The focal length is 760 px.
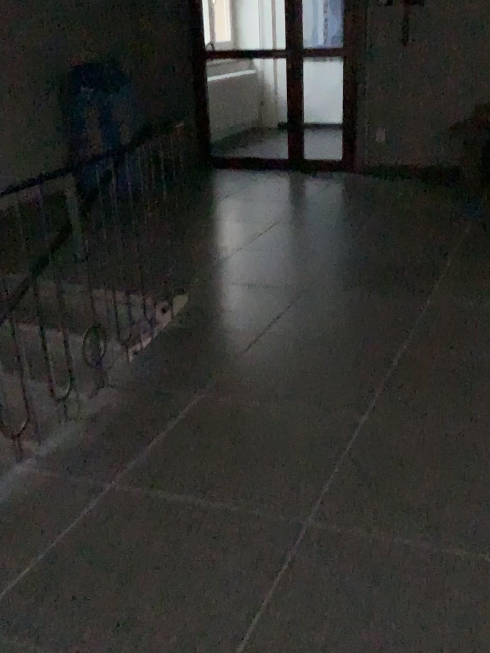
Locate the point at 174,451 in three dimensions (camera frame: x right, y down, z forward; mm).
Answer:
(-251, 442, 2684)

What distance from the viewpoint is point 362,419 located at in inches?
111

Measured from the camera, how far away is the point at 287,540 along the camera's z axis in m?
2.18

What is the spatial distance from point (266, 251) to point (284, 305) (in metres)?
0.99

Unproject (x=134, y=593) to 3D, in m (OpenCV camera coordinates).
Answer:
(-0.29, 0.71, 2.02)

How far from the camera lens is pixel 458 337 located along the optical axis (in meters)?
3.50

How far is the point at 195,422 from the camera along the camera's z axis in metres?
2.86

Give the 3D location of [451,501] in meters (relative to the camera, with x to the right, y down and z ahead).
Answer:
(0.64, 0.54, 2.32)

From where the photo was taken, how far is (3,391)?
12.4 ft

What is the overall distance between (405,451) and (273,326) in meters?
1.26

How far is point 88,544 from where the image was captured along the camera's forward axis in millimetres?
2235

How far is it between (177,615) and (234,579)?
19cm

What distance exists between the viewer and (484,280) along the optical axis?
419 centimetres

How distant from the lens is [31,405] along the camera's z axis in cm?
367

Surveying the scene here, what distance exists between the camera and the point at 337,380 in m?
3.14
